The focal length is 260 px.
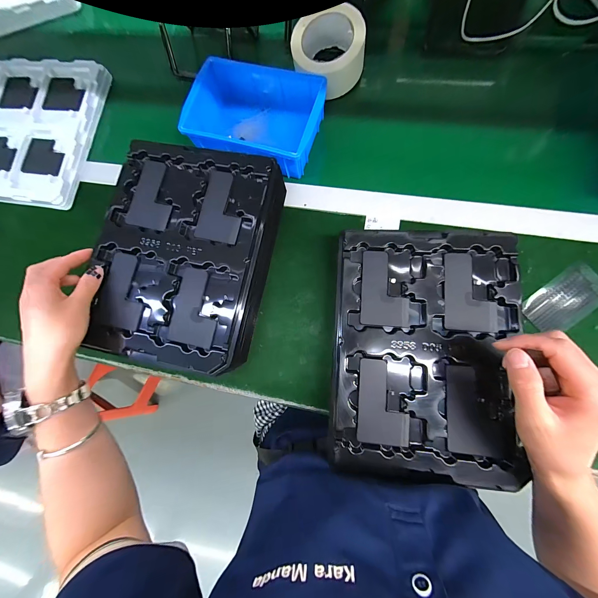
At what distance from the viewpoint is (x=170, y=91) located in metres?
0.517

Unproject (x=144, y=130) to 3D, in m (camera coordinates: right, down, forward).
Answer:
(-0.307, -0.336, 0.514)

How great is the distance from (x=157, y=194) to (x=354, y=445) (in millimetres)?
416

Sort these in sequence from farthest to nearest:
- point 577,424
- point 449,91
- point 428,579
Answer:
point 449,91 → point 577,424 → point 428,579

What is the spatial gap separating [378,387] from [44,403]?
0.358 metres

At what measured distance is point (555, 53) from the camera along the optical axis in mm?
434

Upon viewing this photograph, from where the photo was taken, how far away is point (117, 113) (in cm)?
50.6

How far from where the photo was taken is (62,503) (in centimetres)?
27.2

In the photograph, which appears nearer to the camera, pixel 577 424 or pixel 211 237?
pixel 577 424

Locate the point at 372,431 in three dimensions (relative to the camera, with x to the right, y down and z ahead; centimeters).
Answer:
(8.6, 15.5, 30.2)

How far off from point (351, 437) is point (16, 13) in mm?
971

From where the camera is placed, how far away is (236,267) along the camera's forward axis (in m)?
0.326

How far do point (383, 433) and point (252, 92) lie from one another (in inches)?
21.39

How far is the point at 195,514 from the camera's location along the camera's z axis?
3.291 feet

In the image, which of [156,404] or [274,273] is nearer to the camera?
[274,273]

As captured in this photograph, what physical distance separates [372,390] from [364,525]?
13.3cm

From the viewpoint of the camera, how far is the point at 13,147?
1.557 feet

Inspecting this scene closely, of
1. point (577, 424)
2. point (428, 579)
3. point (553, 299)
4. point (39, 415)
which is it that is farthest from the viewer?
point (553, 299)

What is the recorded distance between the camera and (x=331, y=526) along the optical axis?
20.5cm

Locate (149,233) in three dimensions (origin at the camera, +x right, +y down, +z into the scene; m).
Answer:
(-0.200, -0.088, 0.343)

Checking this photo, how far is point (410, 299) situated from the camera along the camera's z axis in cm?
32.2

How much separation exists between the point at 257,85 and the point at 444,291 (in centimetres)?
43.0

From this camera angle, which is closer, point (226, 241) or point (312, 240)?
point (226, 241)
